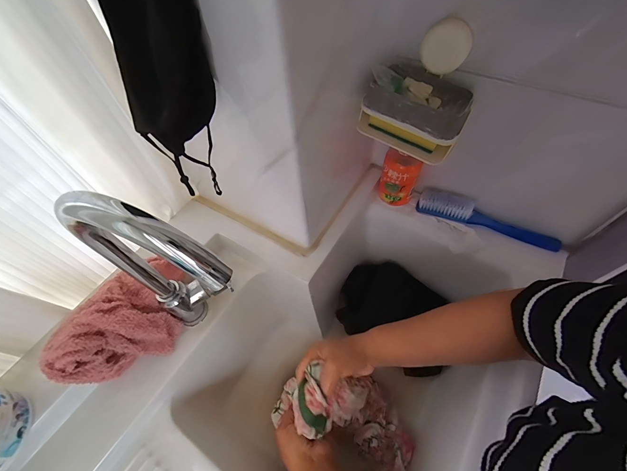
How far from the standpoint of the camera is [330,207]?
19.61 inches

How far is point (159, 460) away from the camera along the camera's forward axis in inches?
15.24

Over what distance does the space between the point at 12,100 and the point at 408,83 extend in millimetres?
492

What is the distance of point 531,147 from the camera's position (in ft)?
1.313

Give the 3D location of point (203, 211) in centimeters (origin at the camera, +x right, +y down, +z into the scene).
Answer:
(-20.8, -4.5, 54.5)

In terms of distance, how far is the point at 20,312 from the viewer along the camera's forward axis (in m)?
0.385

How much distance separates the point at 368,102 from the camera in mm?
370

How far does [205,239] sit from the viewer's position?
0.523m

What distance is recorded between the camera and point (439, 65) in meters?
0.385

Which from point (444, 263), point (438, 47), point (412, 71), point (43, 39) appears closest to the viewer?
point (43, 39)

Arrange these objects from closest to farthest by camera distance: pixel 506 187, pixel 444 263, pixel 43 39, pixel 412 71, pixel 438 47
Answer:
pixel 43 39
pixel 438 47
pixel 412 71
pixel 506 187
pixel 444 263

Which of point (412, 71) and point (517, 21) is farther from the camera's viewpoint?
point (412, 71)

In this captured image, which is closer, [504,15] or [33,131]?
[504,15]

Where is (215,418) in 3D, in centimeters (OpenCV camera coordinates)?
(-17.6, 32.7, 51.6)

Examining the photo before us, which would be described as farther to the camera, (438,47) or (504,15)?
(438,47)

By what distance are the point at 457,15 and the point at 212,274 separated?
39.0cm

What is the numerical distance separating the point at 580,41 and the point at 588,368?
321 mm

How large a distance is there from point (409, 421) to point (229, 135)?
555mm

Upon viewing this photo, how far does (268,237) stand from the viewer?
0.505 metres

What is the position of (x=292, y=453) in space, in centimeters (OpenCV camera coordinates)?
(-3.0, 30.3, 40.1)

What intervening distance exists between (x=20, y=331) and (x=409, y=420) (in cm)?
61.9

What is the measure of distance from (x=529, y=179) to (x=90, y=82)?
598mm

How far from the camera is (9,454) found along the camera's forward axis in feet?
1.100
